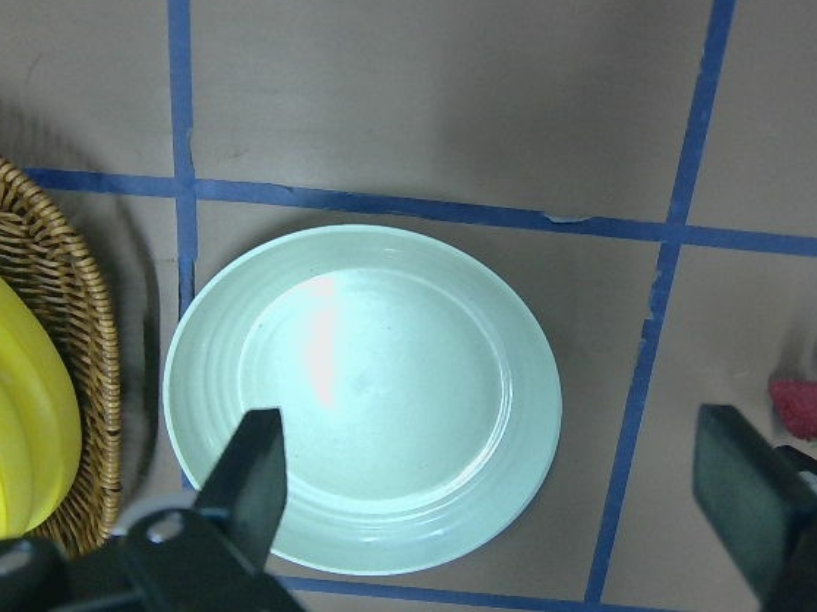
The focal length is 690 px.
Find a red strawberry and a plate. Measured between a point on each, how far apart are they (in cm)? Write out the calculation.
Red strawberry: pixel (813, 410), depth: about 33.7 cm
Plate: pixel (406, 366), depth: about 35.2 cm
Gap in the image plane: about 20.3 cm
Depth gap = 35.2 - 33.7 = 1.5 cm
Distance = sqrt(gap in the image plane^2 + depth gap^2) = sqrt(20.3^2 + 1.5^2) = 20.4 cm
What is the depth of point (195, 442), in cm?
35.3
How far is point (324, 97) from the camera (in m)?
0.314
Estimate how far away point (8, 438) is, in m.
0.294
